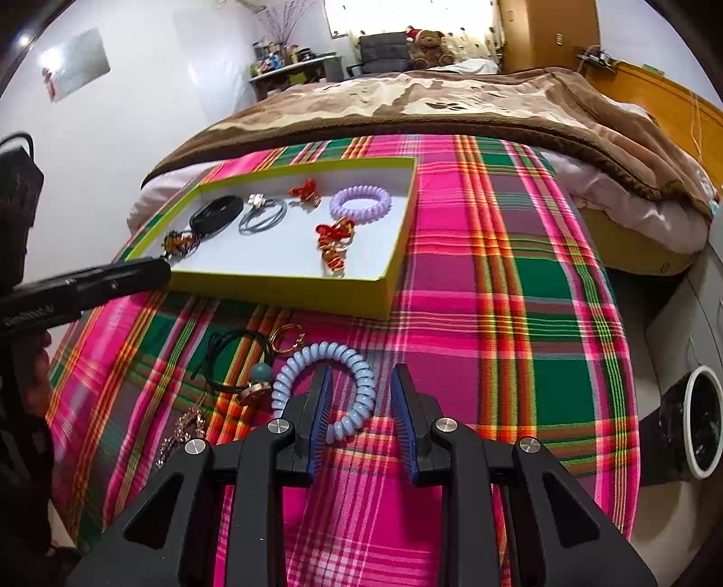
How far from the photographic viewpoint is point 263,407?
135mm

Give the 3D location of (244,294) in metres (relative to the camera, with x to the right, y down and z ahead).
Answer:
(-0.077, -0.006, 0.177)

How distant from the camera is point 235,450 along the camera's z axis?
0.07 metres

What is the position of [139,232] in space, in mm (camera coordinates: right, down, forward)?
(-348, -112, 328)

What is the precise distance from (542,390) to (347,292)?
0.12 m

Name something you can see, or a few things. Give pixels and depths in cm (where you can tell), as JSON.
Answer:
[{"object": "plaid cloth", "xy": [519, 280], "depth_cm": 15.7}, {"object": "pale blue spiral-coil bracelet", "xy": [365, 384]}]

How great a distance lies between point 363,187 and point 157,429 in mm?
256

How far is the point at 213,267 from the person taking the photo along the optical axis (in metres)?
0.22

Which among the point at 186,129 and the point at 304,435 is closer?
the point at 304,435

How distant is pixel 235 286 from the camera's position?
0.17 m

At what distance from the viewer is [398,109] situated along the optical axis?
0.68m

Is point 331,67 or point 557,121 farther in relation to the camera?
point 331,67

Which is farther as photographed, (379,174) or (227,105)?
(227,105)

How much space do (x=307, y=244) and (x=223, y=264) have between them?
7.9 cm

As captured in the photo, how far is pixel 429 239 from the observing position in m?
0.19

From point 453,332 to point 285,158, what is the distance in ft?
1.15

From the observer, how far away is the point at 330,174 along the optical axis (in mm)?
249

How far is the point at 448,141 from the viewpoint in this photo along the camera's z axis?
0.30 m
